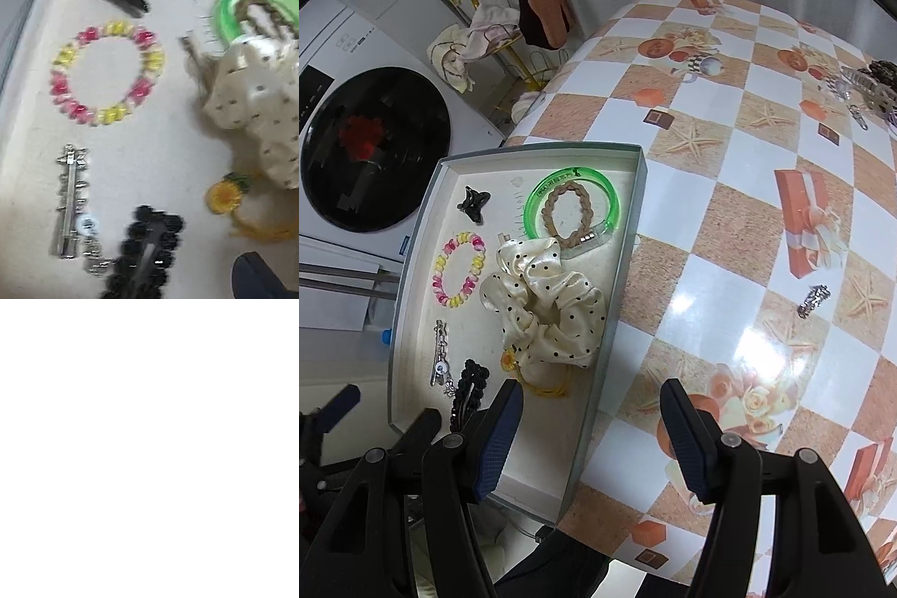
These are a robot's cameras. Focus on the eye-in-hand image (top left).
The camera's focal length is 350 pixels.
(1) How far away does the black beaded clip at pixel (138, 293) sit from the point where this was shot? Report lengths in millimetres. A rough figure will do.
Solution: 175 mm
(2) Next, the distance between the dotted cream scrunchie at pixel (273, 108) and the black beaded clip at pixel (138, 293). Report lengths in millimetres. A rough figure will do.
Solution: 119 mm
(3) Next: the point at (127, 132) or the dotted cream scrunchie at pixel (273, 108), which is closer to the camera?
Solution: the dotted cream scrunchie at pixel (273, 108)
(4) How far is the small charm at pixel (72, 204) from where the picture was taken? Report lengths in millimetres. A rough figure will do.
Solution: 189 mm
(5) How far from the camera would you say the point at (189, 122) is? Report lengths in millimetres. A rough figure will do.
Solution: 209 mm
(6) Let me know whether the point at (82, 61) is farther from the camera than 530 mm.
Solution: no
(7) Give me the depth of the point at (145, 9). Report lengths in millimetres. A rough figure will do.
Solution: 218 mm
